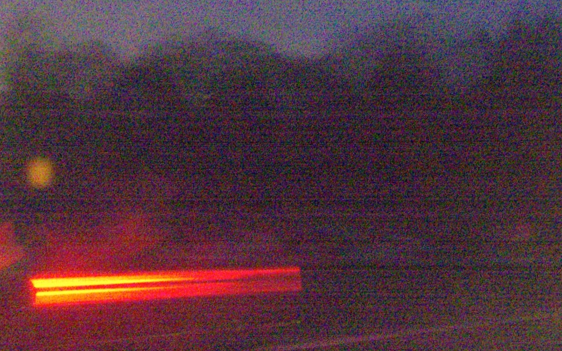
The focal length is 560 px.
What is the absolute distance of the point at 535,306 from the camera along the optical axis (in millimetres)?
8907

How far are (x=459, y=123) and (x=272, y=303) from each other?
27726mm

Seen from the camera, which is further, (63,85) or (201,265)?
(63,85)

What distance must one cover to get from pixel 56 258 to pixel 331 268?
1903 mm

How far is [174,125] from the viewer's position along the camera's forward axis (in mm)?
27536

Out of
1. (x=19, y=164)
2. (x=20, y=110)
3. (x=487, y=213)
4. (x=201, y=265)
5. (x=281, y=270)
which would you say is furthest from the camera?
(x=20, y=110)

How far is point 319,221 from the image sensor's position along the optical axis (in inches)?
865

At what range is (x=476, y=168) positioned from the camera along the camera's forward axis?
25.6 metres

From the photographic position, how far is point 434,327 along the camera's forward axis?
7476mm

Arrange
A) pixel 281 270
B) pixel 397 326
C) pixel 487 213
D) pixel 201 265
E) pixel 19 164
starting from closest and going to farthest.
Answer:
pixel 201 265
pixel 281 270
pixel 397 326
pixel 487 213
pixel 19 164

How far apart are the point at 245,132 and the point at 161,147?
4047 mm

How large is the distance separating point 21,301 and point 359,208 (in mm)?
19254

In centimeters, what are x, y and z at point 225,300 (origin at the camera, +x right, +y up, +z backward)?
(-35, -77, -357)

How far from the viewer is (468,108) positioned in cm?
2905

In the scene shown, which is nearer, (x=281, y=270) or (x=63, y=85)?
(x=281, y=270)

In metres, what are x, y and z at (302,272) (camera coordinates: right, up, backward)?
(0.15, -0.65, -3.90)

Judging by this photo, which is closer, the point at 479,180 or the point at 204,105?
the point at 479,180

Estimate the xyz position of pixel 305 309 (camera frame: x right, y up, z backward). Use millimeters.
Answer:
(167, -899, -3876)

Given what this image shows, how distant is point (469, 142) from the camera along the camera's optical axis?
1021 inches

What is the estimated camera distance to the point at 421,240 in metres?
21.0

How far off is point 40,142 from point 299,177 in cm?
1481

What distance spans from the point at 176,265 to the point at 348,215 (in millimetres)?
18847

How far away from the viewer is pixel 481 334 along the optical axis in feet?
24.0
